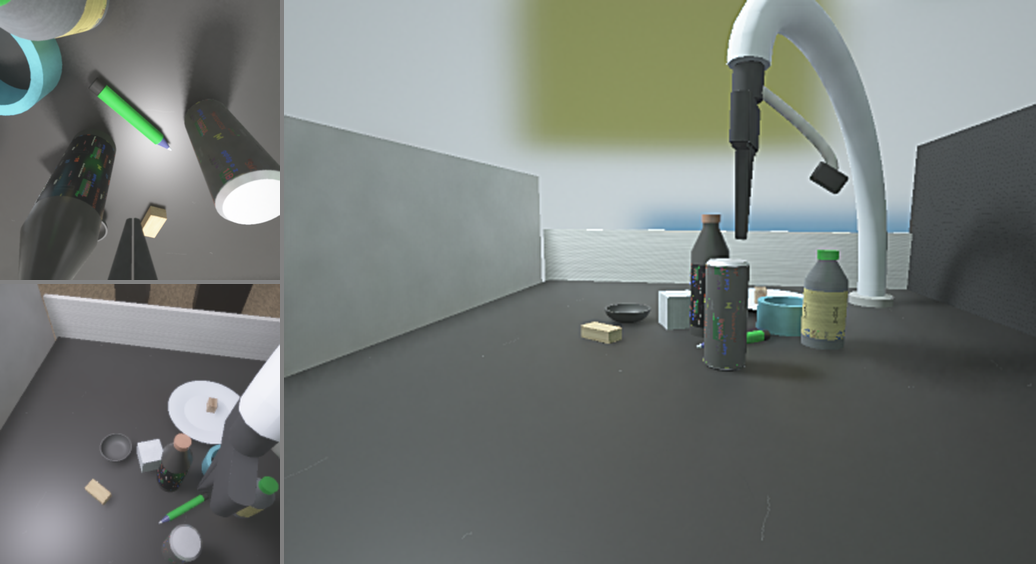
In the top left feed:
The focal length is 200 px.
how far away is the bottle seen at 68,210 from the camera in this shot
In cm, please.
15.1 cm
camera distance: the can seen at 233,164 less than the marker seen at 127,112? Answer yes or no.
yes
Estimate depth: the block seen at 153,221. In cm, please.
32.7 cm
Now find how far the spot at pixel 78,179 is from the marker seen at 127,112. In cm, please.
9.3 cm
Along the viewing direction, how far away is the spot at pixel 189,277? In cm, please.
47.0 cm
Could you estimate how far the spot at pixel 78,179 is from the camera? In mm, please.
179 mm
